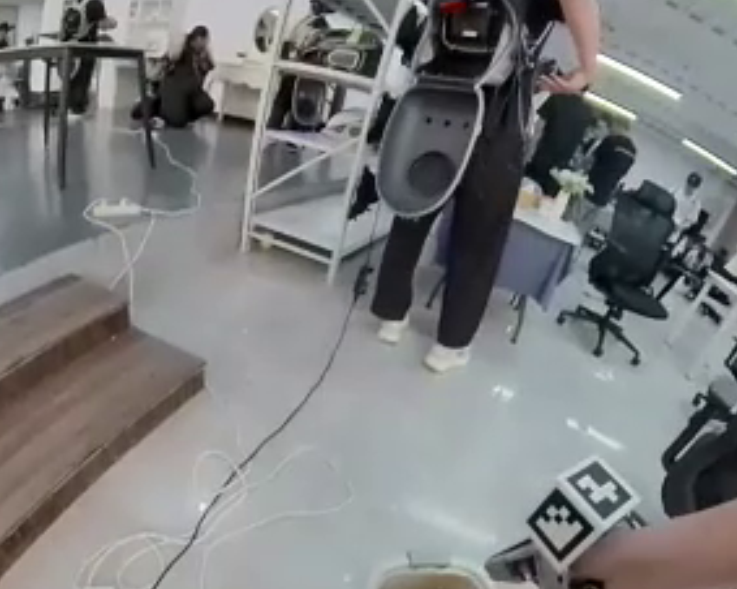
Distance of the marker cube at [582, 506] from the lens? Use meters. The depth is 0.264 meters.
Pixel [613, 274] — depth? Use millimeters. It's roughly 2356 millimeters from the lens.
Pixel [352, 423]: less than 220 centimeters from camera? Yep
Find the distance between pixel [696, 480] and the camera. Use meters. Its depth is about 0.628 meters.
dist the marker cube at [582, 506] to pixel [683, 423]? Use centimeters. approx 237.1 centimeters
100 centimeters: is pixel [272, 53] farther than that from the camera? Yep
